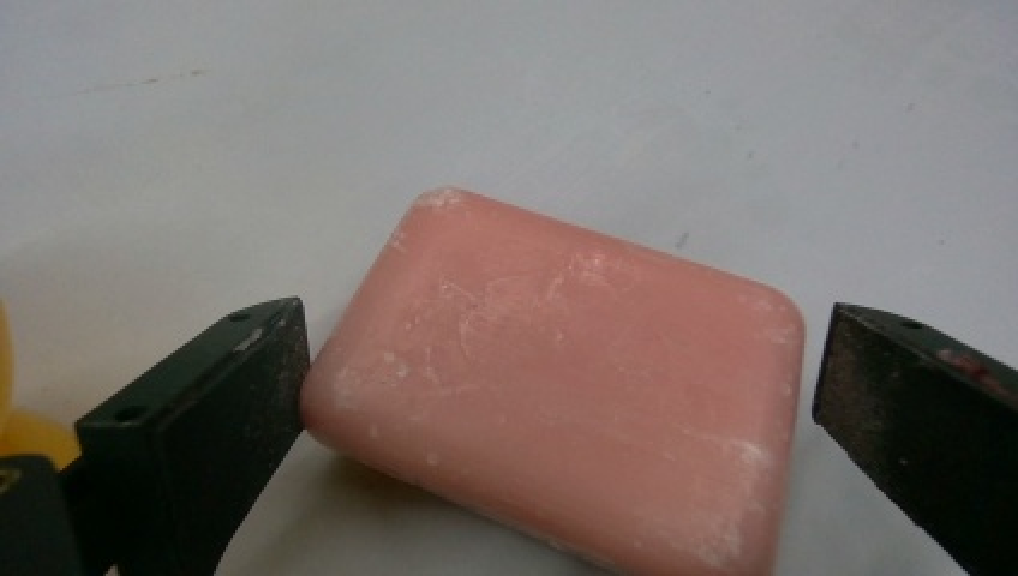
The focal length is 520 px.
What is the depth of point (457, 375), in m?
0.08
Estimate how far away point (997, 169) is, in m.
0.14
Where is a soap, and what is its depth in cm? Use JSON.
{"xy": [553, 375], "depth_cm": 8.1}
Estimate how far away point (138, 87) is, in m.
0.16
